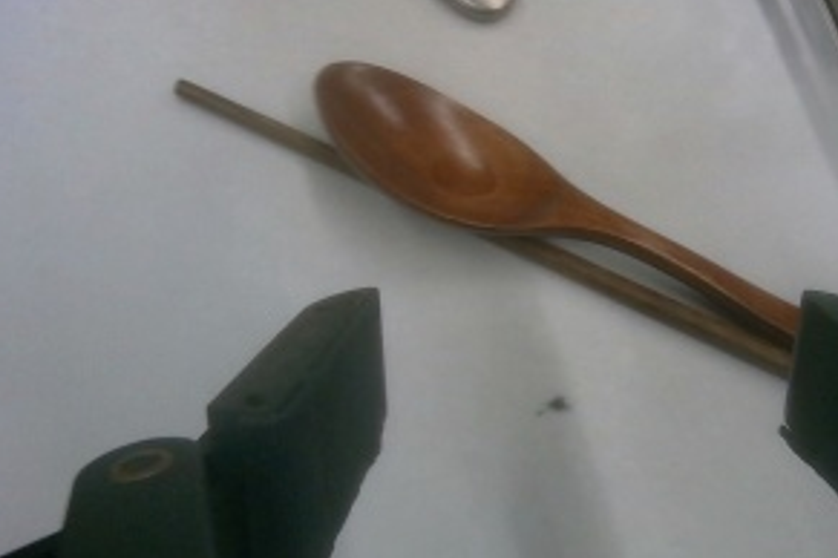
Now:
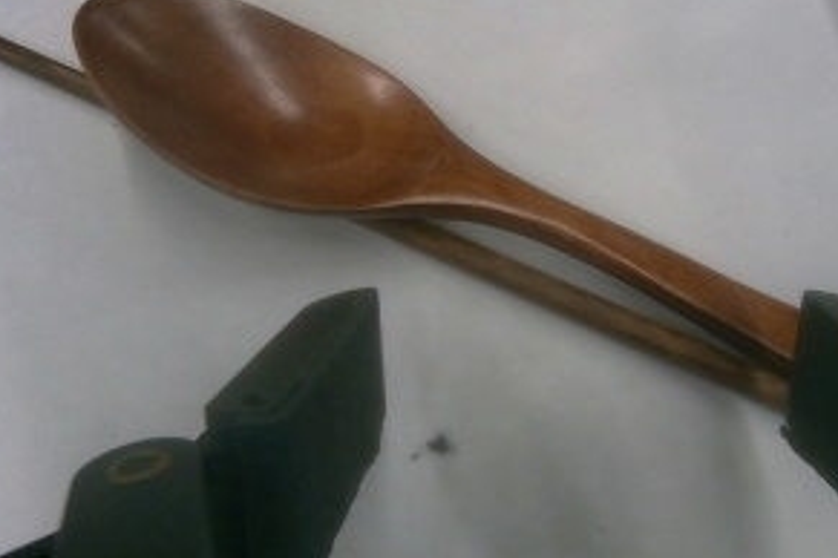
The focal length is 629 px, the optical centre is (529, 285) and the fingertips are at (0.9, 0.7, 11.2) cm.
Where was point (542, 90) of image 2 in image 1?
[616, 151]
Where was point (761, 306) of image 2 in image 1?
[777, 304]
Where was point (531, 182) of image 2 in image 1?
[624, 215]
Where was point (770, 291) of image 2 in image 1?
[780, 295]
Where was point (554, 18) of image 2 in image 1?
[620, 100]
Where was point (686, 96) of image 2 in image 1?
[713, 159]
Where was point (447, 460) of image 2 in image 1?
[563, 416]
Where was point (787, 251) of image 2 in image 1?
[785, 269]
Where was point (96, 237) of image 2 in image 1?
[289, 248]
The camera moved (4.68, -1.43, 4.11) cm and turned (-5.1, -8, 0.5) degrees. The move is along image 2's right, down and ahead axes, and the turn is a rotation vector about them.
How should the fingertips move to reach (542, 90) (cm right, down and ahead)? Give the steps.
Same point in image 1: (616, 151)
Lens distortion: small
With the camera's turn undone = (616, 151) rotated by (5.1, 8, -0.5) degrees = (710, 85)
Disparity in x = 710 − 542 = 168 px
Pixels from centre = 710 − 529 = 181 px
Depth = (focal length × move right − pixels from centre × move ahead) ÷ disparity = (629 × 4.68 − 181 × 4.11) ÷ 168 = (2943.72 − 743.91) ÷ 168 = 2199.81 ÷ 168 = 13.1 cm
Right of the camera = (x − centre x) × depth ÷ focal length = (542 − 529) × 13.1 ÷ 629 = 0.3 cm
Down from the camera = (y − centre y) × depth ÷ focal length = (90 − 285) × 13.1 ÷ 629 = -4.1 cm
Offset = (right, down, depth) − fingertips = (0.3, -4.1, 13.1) − (0.9, 0.7, 11.2) = (-0.6, -4.8, 1.9) cm
Would closing now pinch that exact spot? no
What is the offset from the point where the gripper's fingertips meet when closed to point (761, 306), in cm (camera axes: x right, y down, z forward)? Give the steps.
Same point in image 1: (777, 304)
Lens distortion: small
With the camera's turn undone = (777, 304) rotated by (5.1, 8, -0.5) degrees = (886, 245)
Disparity in x = 886 − 761 = 125 px
Pixels from centre = 886 − 529 = 357 px
Depth = (focal length × move right − pixels from centre × move ahead) ÷ disparity = (629 × 4.68 − 357 × 4.11) ÷ 125 = (2943.72 − 1467.27) ÷ 125 = 1476.45 ÷ 125 = 11.8 cm
Right of the camera = (x − centre x) × depth ÷ focal length = (761 − 529) × 11.8 ÷ 629 = 4.4 cm
Down from the camera = (y − centre y) × depth ÷ focal length = (306 − 285) × 11.8 ÷ 629 = 0.4 cm
Offset = (right, down, depth) − fingertips = (4.4, 0.4, 11.8) − (0.9, 0.7, 11.2) = (3.5, -0.3, 0.6) cm
Would closing now pinch that exact spot? maybe
